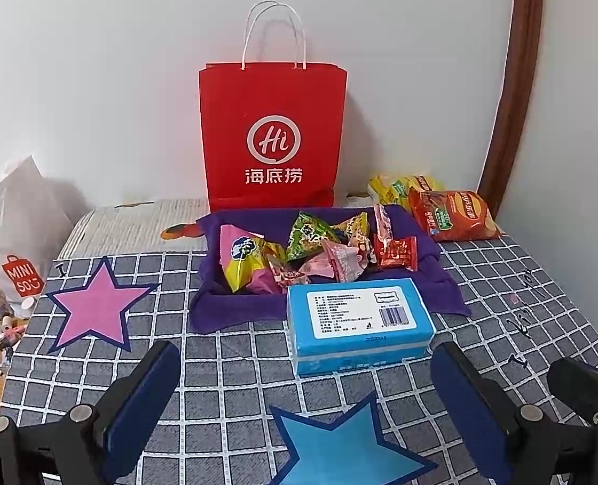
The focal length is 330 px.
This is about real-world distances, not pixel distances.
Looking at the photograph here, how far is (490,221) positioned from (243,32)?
0.590m

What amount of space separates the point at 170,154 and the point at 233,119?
19.5 centimetres

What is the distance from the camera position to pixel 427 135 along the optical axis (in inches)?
26.78

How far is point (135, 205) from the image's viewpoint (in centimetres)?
61.7

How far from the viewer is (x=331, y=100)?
47.9cm

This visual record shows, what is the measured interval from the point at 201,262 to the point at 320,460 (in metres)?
0.301

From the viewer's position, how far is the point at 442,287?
419mm

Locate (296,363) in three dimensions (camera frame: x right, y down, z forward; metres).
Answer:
(-0.003, 0.128, 0.331)

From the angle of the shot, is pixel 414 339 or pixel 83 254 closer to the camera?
pixel 414 339

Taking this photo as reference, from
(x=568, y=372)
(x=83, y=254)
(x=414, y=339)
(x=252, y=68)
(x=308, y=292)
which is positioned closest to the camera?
(x=568, y=372)

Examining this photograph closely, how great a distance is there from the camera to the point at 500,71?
23.88 inches

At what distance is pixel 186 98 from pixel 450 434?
0.649 metres

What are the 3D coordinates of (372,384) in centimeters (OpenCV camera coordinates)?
(8.0, 15.5, 33.0)

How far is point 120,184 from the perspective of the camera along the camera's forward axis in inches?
23.57

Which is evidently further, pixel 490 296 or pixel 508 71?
pixel 508 71

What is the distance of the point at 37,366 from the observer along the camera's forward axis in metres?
0.291

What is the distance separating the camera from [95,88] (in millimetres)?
477

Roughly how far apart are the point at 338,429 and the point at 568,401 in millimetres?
243

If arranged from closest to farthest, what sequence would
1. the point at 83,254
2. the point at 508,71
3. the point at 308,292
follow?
the point at 308,292, the point at 83,254, the point at 508,71

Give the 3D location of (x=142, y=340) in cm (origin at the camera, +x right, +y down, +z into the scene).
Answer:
(-19.4, 11.9, 35.9)

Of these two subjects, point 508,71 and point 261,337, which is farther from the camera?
point 508,71

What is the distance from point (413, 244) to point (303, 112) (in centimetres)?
27.0

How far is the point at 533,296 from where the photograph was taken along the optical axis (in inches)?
17.77
